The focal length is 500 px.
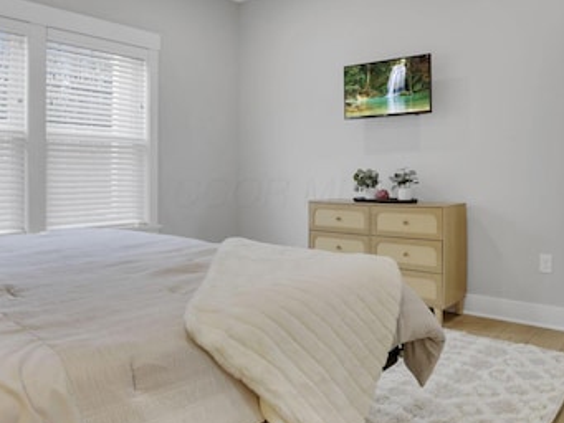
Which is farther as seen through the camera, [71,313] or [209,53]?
[209,53]

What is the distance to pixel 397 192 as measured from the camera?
3.74 meters

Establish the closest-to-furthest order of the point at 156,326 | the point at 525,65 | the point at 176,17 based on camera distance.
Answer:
1. the point at 156,326
2. the point at 525,65
3. the point at 176,17

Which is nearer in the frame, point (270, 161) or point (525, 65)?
point (525, 65)

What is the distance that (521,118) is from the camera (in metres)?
3.36

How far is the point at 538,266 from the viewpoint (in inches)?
132

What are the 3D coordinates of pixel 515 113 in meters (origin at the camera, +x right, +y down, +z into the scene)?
(1.59, -0.67, 3.38)

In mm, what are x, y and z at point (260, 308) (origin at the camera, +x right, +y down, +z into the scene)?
(-57, 250, 1309)

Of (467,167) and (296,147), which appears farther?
(296,147)

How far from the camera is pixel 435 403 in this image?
2162 millimetres

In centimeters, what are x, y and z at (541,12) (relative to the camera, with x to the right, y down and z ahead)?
(172, -132, 326)

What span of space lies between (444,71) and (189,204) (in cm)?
241

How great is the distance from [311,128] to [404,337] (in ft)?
9.68

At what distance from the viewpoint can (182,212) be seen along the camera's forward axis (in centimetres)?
446

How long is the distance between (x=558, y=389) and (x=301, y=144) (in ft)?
9.30

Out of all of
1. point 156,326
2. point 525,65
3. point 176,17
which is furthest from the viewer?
point 176,17

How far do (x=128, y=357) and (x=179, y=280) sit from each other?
0.65m

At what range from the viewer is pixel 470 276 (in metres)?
3.63

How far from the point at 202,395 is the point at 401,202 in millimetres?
2653

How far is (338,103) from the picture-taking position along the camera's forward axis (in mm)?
4280

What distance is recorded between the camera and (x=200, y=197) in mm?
4617

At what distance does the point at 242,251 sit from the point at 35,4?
8.42 ft

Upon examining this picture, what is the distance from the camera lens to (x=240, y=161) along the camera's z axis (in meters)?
4.97
